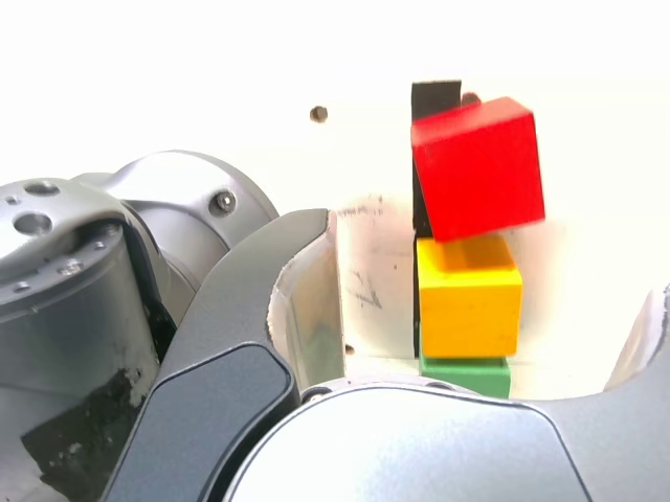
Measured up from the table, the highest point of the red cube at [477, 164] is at 41 mm.
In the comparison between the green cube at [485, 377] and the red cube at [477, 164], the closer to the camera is the red cube.
